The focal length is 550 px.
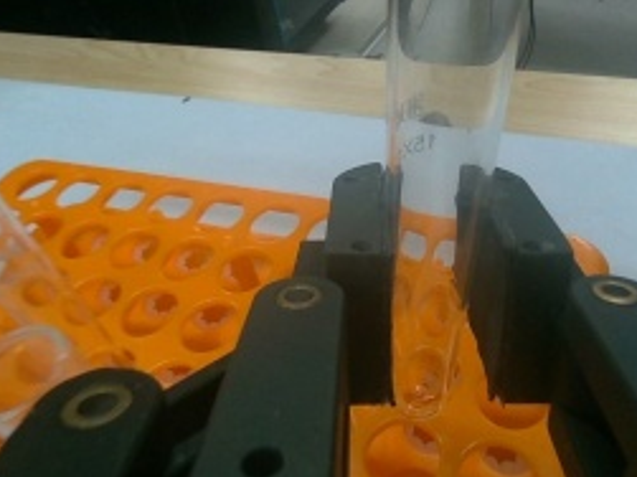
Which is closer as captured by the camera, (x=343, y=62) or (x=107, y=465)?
(x=107, y=465)

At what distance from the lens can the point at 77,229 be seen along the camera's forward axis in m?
0.219

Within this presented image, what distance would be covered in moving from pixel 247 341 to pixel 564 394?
0.046 meters

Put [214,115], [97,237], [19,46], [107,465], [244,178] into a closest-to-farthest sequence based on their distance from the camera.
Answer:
[107,465] < [97,237] < [244,178] < [214,115] < [19,46]

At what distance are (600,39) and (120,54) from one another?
160.1 cm

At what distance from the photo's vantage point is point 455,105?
70 millimetres

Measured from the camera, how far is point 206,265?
0.634ft

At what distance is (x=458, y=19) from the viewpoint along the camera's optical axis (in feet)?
0.206

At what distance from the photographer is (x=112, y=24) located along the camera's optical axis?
1367mm

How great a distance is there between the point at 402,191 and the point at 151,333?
0.393ft

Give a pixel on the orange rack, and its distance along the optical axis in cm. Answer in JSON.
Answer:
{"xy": [163, 295], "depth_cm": 18.6}

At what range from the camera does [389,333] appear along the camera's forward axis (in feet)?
0.274

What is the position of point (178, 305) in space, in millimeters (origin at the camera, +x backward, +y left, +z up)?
(-181, 43, -21)

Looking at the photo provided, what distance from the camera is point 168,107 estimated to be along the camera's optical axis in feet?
1.218

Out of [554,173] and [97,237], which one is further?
[554,173]

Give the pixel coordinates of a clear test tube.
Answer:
[445,153]

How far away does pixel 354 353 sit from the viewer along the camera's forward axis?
0.279 ft

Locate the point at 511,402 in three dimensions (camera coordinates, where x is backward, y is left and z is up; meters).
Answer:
(-0.085, -0.031, -0.026)

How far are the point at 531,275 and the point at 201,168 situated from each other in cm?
26.2
